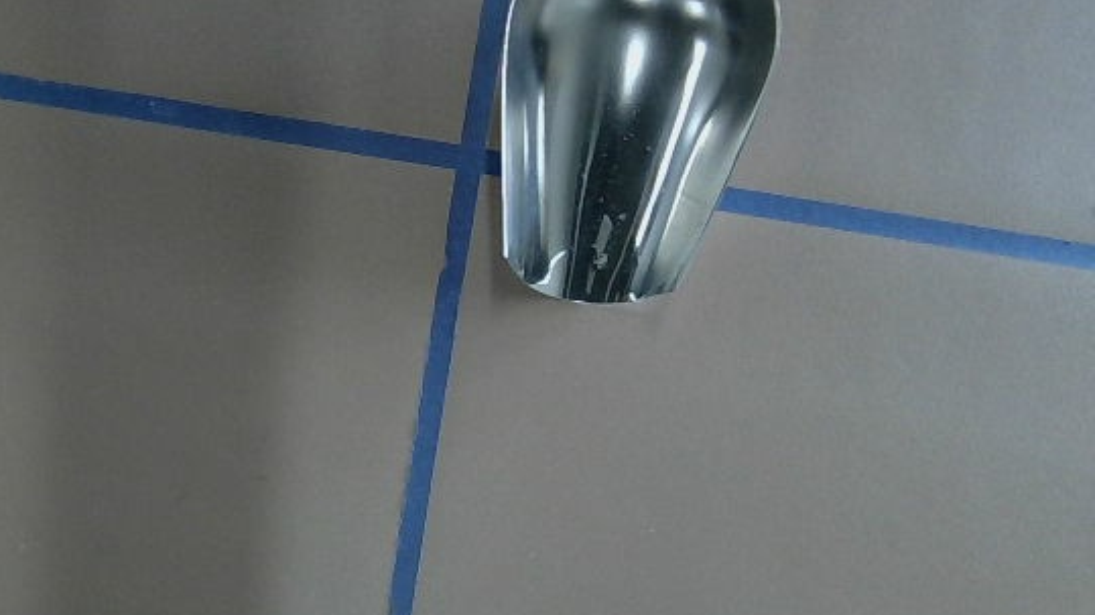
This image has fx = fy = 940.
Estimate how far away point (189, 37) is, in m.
0.36
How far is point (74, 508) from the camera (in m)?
0.37
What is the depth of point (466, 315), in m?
0.37
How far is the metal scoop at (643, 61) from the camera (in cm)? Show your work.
Actual size ≈ 9.5 cm
Edges: (508, 17), (758, 100)
Size in pixels = √((758 - 508)² + (100 - 17)²) = 263 px
Distance = focal length × actual size / size in pixels = 940 × 9.5 / 263 = 34.0 cm
